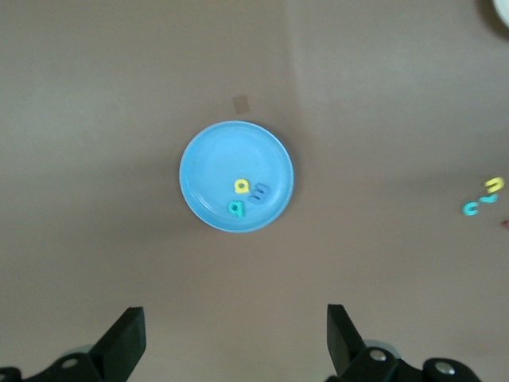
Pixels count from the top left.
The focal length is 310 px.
Prompt: If you want to line up with the blue plate at x=235, y=175, is it a left or a right move? Answer in JSON.
Response: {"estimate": "left"}

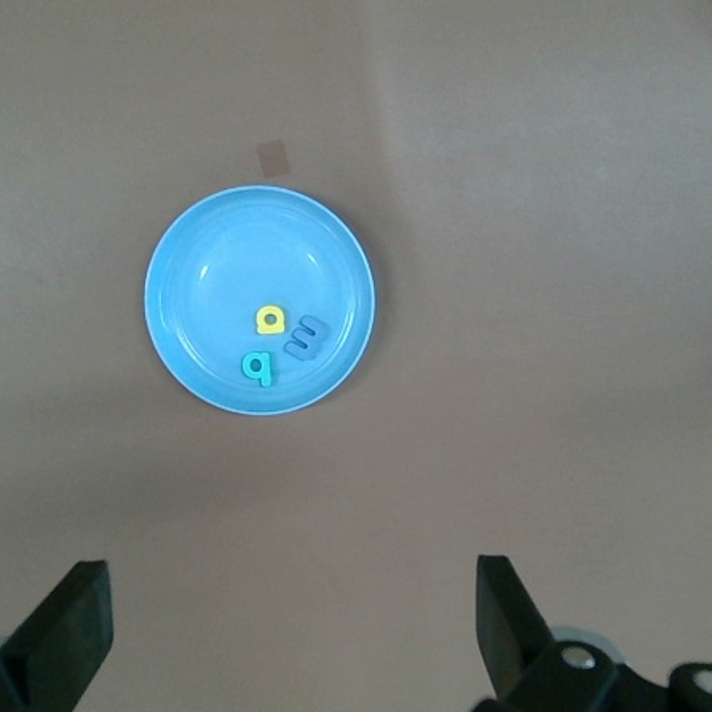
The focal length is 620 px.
Prompt: If you want to line up with the blue plate at x=261, y=304, is it a left or a right move? Answer in JSON.
Response: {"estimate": "left"}

